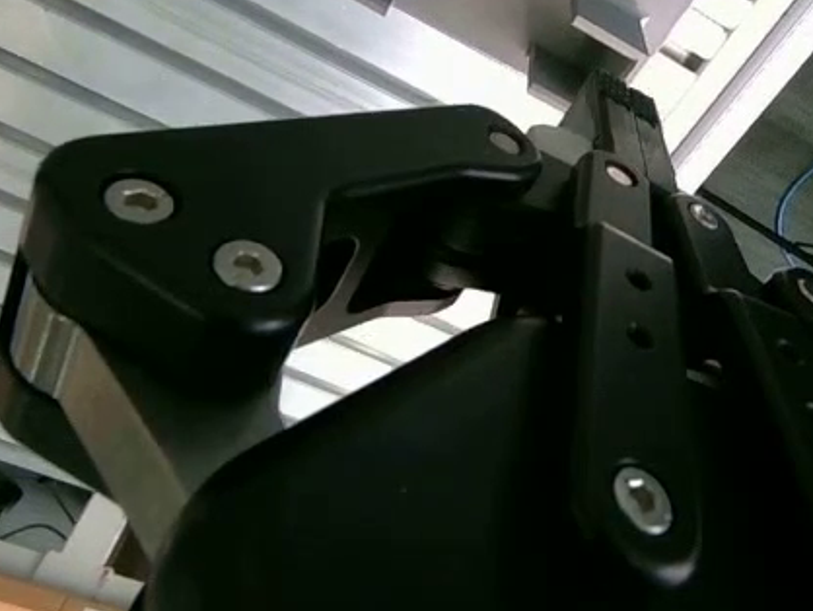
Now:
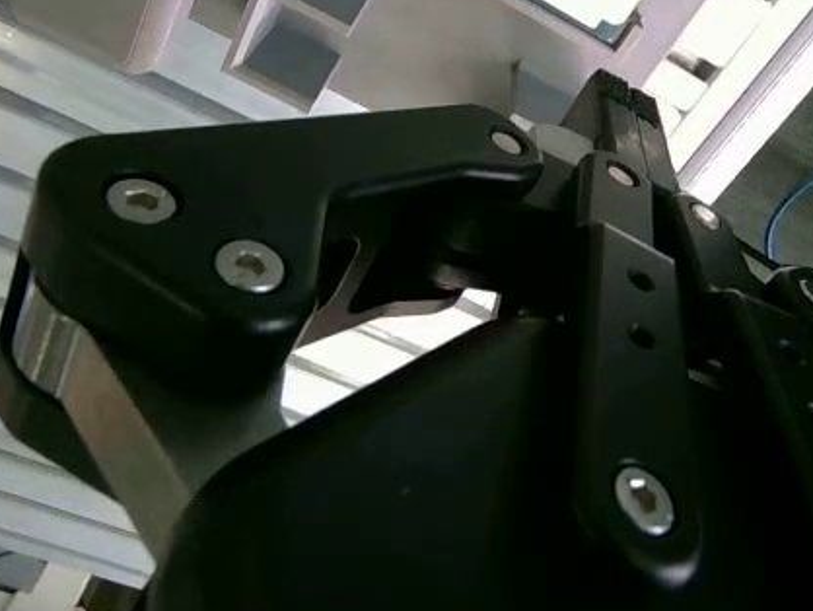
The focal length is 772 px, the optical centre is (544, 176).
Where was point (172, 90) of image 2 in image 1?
[241, 7]
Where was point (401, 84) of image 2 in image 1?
[464, 0]
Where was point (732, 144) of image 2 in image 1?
[773, 62]
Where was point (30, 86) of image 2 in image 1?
[109, 4]
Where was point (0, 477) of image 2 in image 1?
hidden
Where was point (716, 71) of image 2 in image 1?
out of view
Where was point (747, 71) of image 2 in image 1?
out of view
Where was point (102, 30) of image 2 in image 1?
out of view
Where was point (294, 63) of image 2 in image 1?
out of view
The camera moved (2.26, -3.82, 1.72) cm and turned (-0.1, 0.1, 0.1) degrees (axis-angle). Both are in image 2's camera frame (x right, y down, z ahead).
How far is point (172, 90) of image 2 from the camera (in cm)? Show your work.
Same point in image 1: (241, 7)
Lens distortion: small
Without the rotation = (241, 7) rotated by (0.1, -0.1, -0.1) degrees = (239, 6)
Parallax in y = 6 - 90 = -84 px
Pixels from centre = 6 - 176 = -170 px
Depth = (focal length * move down - pixels from centre * move ahead) / parallax = (772 * (-3.82) - (-170) * 1.72) / (-84) = (-2949.04 - (-292.4)) / (-84) = -2656.64 / (-84) = 31.6 cm
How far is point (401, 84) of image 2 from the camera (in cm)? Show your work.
Same point in image 1: (464, 0)
Lens distortion: small
Without the rotation = (464, 0) rotated by (0.1, -0.1, -0.1) degrees = (462, -1)
Parallax in y = -1 - 84 = -85 px
Pixels from centre = -1 - 176 = -177 px
Depth = (focal length * move down - pixels from centre * move ahead) / parallax = (772 * (-3.82) - (-177) * 1.72) / (-85) = (-2949.04 - (-304.44)) / (-85) = -2644.6 / (-85) = 31.1 cm
